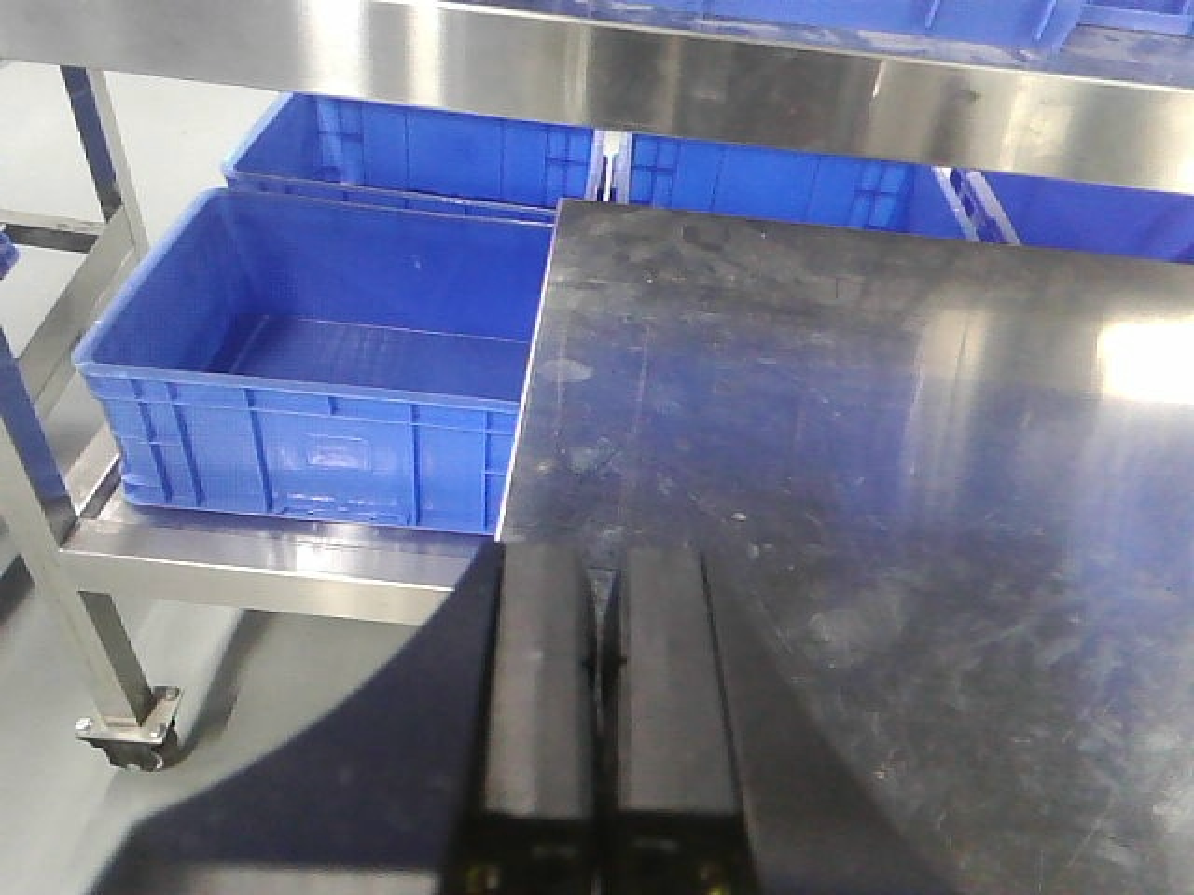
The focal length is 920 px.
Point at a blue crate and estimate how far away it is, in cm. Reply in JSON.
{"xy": [308, 358], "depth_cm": 109.5}
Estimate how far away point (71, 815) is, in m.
1.07
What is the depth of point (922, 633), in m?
0.33
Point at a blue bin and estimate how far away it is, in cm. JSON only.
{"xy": [694, 176], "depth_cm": 126.4}
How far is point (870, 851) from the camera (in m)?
0.07
